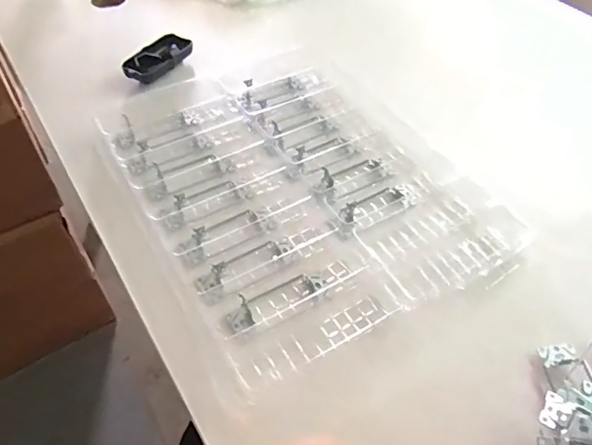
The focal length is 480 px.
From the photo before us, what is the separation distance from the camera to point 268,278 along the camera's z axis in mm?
475

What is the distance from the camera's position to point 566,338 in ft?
1.441

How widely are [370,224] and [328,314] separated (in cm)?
12.0

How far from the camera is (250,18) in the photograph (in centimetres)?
79.6

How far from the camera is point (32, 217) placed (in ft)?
2.933

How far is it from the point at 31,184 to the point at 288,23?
1.777 feet

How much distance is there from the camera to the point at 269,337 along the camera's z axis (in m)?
0.431

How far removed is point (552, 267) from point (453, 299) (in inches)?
5.11

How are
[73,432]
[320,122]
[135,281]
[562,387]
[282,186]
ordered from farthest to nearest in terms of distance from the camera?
1. [73,432]
2. [320,122]
3. [282,186]
4. [135,281]
5. [562,387]

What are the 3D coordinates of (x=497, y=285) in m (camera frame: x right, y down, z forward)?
(0.201, 0.063, 0.472)

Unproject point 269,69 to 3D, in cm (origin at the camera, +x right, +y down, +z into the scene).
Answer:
(-3.8, -22.3, 69.1)

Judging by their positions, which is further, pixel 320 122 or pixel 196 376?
pixel 320 122

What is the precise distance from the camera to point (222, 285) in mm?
462

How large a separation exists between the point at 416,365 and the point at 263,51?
0.521 meters

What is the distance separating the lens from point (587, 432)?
1.159 feet

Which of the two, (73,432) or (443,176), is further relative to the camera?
(73,432)

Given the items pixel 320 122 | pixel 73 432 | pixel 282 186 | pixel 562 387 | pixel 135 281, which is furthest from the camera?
pixel 73 432

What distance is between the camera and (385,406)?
39.9 cm

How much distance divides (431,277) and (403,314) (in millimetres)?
55

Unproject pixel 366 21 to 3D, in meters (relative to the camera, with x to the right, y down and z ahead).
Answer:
(0.119, -0.338, 0.799)

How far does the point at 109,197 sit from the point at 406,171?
351mm

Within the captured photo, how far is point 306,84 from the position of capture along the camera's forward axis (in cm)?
68.0

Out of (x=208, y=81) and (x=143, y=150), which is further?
(x=208, y=81)
